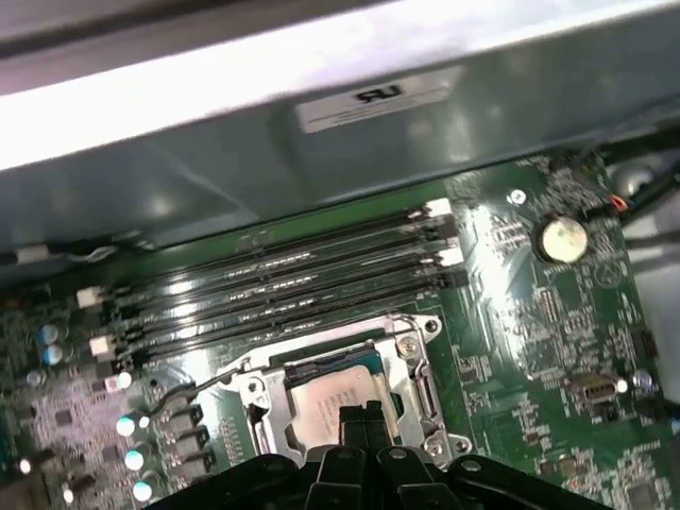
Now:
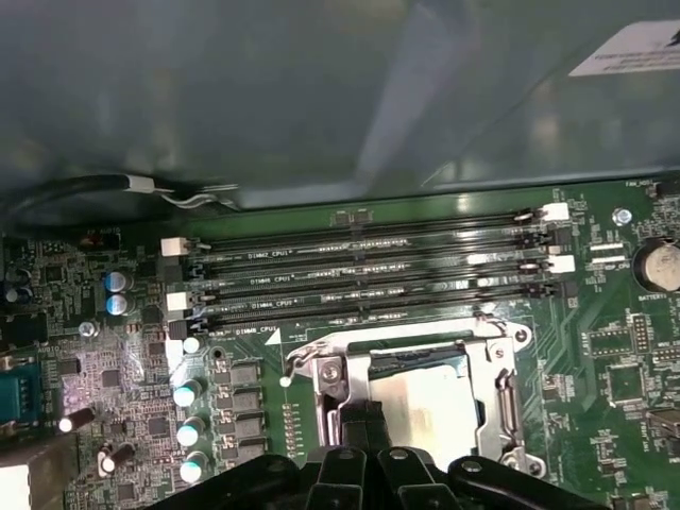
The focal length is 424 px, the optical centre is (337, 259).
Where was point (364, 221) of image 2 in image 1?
[267, 242]
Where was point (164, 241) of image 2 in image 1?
[79, 294]
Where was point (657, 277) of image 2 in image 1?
[555, 251]
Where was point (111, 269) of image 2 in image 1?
[46, 322]
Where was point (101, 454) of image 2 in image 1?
[64, 486]
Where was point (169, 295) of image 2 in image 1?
[92, 341]
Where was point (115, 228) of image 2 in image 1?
[45, 285]
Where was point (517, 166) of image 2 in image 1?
[385, 174]
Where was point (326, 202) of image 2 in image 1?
[229, 230]
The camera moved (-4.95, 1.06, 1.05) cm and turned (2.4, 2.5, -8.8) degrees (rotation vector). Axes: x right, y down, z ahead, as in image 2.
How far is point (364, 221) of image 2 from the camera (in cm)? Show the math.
In image 1: (267, 242)
Lens distortion: small
Corrected for the turn = (267, 242) rotated by (-2.4, -2.5, 8.8) degrees = (250, 248)
Disparity in x = 250 − 364 = -114 px
Pixels from centre = 250 − 337 = -87 px
Depth = (focal length × move right − pixels from centre × move ahead) / disparity = (424 × (-4.95) − (-87) × 1.05) / (-114) = (-2098.8 − (-91.35)) / (-114) = -2007.45 / (-114) = 17.6 cm
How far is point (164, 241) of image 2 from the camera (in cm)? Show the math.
In image 1: (79, 294)
Lens distortion: small
Corrected for the turn = (79, 294) rotated by (-2.4, -2.5, 8.8) degrees = (49, 270)
Disparity in x = 49 − 164 = -115 px
Pixels from centre = 49 − 337 = -288 px
Depth = (focal length × move right − pixels from centre × move ahead) / disparity = (424 × (-4.95) − (-288) × 1.05) / (-115) = (-2098.8 − (-302.4)) / (-115) = -1796.4 / (-115) = 15.6 cm
